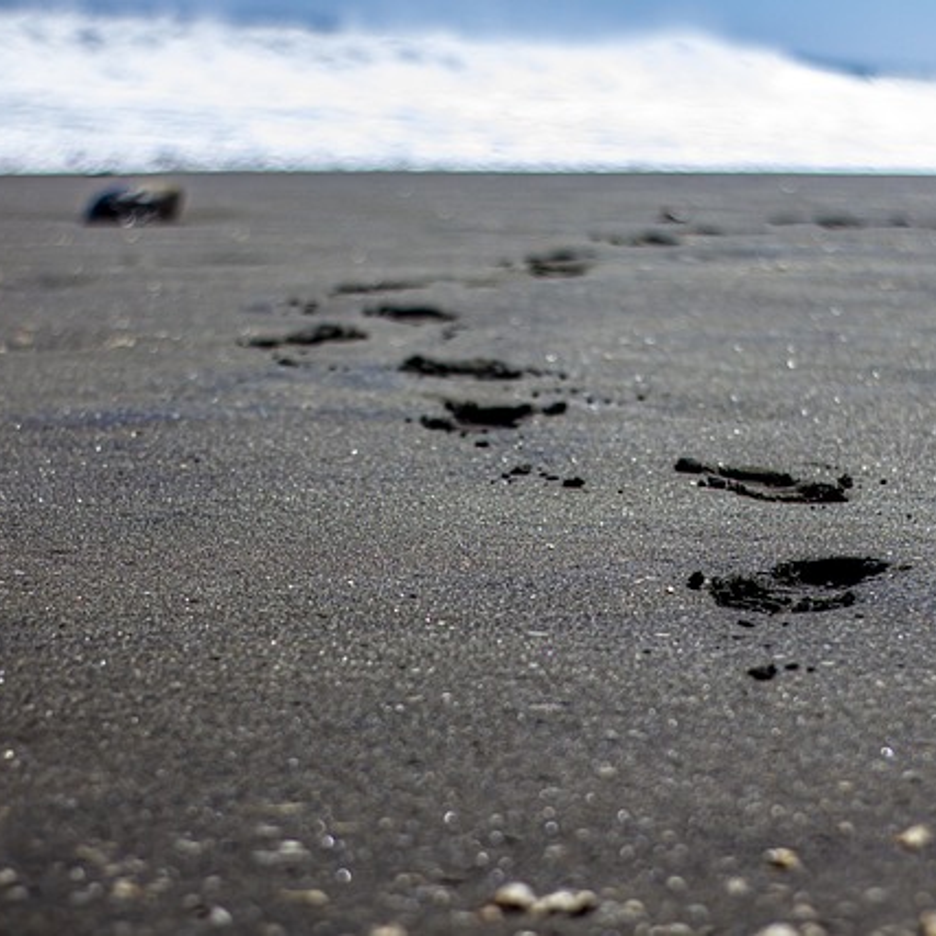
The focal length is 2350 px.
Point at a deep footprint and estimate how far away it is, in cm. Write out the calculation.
Position in the image: (792, 586)
Endpoints: (689, 586), (888, 566)
Span in the image = √((888 - 689)² + (586 - 566)²) = 200 px
Real span ≈ 17.0 cm
Depth = focal length · real span / span in the image = 2350 · 17.0 / 200 = 199.8 cm
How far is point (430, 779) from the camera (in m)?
1.656
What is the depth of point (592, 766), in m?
1.670
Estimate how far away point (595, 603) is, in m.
1.946
